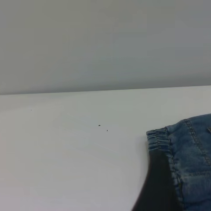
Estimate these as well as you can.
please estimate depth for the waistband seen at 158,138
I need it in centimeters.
The waistband seen at 158,138 sits 44.4 centimeters from the camera.
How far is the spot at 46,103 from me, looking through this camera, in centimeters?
The depth of the spot at 46,103 is 61.0 centimeters.
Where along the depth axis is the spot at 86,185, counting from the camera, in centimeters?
The range from the camera to the spot at 86,185 is 39.5 centimeters.
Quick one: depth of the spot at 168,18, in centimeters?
The spot at 168,18 sits 53.7 centimeters from the camera.
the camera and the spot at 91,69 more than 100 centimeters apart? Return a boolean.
false
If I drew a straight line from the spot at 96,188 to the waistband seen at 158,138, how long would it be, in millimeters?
A string stretched from the spot at 96,188 to the waistband seen at 158,138 would measure 132 millimeters.
